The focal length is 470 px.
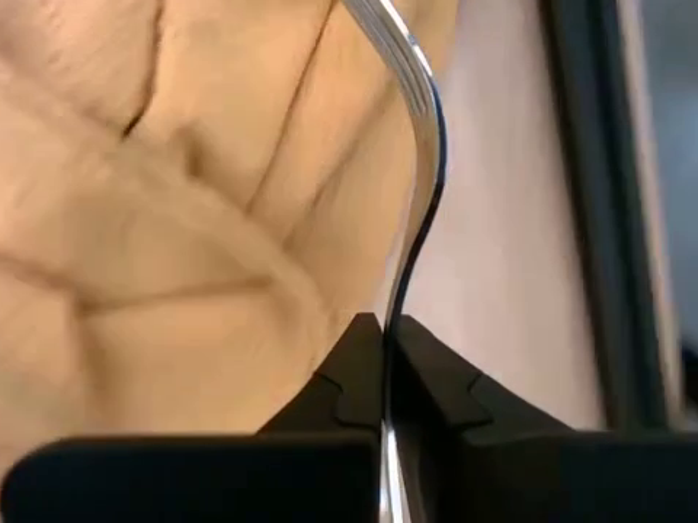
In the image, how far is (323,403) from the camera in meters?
0.066

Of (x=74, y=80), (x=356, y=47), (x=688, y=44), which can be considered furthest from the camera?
(x=688, y=44)

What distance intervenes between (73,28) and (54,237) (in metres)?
0.064

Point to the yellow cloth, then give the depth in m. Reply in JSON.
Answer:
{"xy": [93, 218], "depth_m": 0.150}

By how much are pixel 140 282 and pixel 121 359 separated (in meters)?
0.028

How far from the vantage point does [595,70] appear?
182 mm

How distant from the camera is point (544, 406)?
215 mm

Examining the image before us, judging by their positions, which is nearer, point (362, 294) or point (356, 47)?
point (356, 47)

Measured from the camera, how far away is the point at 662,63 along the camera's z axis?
0.617ft

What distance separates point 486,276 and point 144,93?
14.8cm

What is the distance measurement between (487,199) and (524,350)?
0.226ft

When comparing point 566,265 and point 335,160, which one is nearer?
point 335,160

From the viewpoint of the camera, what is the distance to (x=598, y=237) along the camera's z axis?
0.629 feet

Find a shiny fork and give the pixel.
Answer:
(419, 132)

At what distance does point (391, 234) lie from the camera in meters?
0.193

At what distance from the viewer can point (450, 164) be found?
195mm

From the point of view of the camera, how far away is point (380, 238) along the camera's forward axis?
192mm

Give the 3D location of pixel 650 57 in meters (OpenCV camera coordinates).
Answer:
(0.117, -0.079, 0.187)

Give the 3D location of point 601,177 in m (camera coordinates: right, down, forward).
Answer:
(0.098, -0.033, 0.187)
